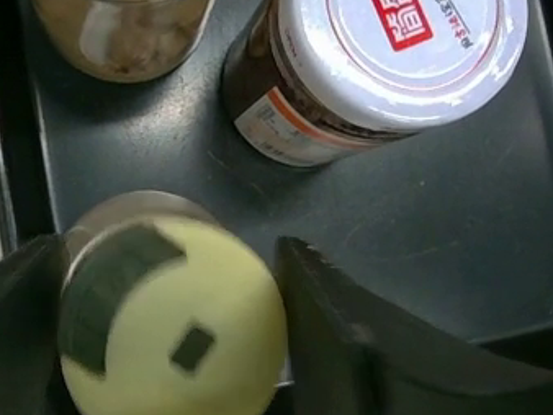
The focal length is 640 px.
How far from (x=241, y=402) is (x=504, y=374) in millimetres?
70

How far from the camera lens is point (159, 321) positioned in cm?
12.6

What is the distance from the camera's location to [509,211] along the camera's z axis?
270 millimetres

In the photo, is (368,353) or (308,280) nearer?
(368,353)

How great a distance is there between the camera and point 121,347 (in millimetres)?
124

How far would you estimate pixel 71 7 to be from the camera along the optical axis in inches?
6.41

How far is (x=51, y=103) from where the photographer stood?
22.6 centimetres

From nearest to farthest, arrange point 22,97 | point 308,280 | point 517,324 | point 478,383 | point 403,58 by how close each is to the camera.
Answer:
point 478,383 < point 308,280 < point 403,58 < point 22,97 < point 517,324

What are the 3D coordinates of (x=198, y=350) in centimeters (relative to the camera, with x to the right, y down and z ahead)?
(-1.6, 2.9, 12.8)

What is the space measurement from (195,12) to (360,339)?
0.13 metres

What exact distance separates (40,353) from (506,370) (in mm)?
88

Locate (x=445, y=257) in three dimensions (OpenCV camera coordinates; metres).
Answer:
(0.065, 0.019, 0.262)

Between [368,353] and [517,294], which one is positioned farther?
[517,294]

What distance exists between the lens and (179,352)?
0.416ft

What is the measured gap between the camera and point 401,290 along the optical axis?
0.26m

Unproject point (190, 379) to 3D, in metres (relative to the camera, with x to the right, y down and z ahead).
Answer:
(-0.017, 0.034, 0.128)

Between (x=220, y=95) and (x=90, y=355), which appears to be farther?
(x=220, y=95)

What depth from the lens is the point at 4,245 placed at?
200 mm

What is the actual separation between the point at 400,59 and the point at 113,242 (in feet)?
0.26

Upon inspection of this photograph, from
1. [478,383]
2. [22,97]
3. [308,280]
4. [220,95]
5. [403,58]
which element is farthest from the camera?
[220,95]

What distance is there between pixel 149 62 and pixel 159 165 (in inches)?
1.61

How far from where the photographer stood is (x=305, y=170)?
0.818ft

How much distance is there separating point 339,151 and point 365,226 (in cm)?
6.4
